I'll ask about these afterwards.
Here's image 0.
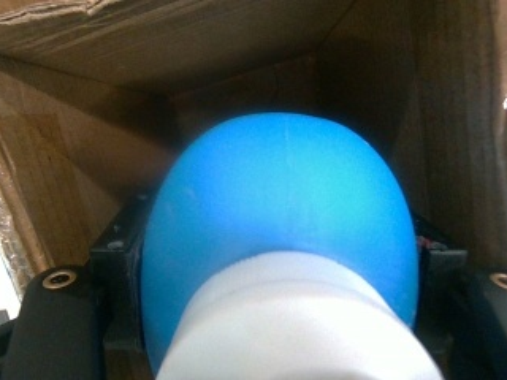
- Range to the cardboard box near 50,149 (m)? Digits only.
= 0.082
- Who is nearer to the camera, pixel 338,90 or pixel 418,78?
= pixel 418,78
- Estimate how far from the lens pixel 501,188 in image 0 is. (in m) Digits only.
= 0.068
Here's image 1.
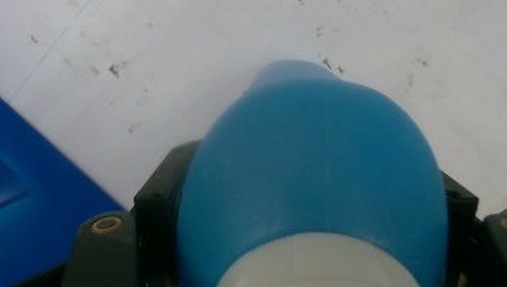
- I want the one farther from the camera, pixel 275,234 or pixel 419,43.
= pixel 419,43
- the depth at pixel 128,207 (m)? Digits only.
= 0.234
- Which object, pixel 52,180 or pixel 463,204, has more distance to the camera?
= pixel 52,180
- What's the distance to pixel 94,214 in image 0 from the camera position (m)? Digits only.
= 0.097
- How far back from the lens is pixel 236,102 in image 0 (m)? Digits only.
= 0.210
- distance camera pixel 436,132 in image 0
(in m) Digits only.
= 0.086
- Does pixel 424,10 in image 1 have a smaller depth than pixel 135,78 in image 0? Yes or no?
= no
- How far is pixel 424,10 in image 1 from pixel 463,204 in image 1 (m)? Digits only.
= 0.160
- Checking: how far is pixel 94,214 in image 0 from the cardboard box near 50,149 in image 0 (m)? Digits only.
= 0.023
